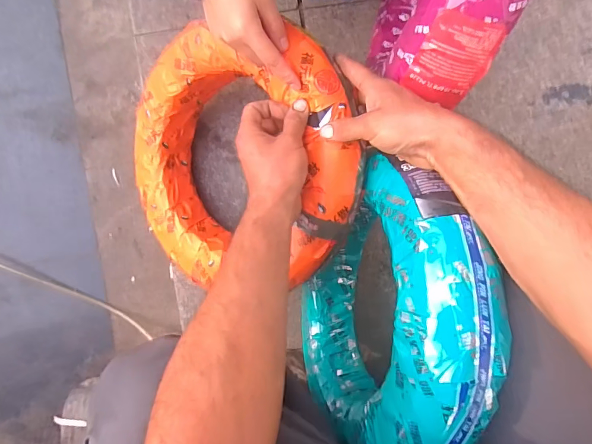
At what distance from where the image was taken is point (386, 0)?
59.9cm

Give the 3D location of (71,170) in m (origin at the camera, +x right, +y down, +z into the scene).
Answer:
(-0.491, -0.114, 0.827)

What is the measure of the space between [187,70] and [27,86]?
512 mm

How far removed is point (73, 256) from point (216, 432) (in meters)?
0.740

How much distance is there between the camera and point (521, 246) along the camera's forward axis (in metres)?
0.307

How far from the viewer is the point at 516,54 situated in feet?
2.250

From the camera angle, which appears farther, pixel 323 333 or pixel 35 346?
pixel 35 346

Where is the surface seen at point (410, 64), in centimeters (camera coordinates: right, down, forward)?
(11.4, -15.8, 38.1)

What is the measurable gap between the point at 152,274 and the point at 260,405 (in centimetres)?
63.3

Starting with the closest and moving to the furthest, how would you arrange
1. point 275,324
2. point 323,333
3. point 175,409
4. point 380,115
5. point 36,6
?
1. point 175,409
2. point 275,324
3. point 380,115
4. point 323,333
5. point 36,6

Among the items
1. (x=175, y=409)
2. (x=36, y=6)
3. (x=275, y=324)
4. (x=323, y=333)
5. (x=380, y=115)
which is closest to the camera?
(x=175, y=409)

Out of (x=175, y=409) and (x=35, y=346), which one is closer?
(x=175, y=409)

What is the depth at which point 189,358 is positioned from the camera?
0.276 m

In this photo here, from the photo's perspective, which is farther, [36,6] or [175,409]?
[36,6]

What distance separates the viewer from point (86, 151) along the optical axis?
2.662 ft

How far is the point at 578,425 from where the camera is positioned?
351 millimetres

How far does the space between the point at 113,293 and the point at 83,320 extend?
92 mm

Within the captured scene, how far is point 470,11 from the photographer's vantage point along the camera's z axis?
1.077 feet

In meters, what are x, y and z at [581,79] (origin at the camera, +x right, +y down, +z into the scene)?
(0.513, -0.257, 0.696)

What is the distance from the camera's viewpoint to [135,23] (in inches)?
25.98

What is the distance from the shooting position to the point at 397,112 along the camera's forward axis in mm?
358

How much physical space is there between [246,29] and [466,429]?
41.4cm

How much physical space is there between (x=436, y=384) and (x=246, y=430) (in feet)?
0.530
